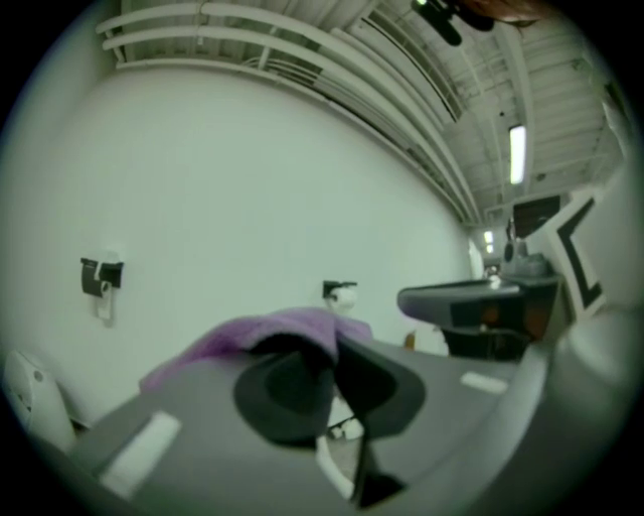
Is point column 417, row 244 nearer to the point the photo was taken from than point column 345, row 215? no
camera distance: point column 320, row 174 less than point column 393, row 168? yes
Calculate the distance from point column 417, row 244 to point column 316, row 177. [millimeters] 1116 mm
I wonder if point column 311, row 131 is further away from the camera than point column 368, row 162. no
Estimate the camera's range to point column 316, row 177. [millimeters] 796 mm
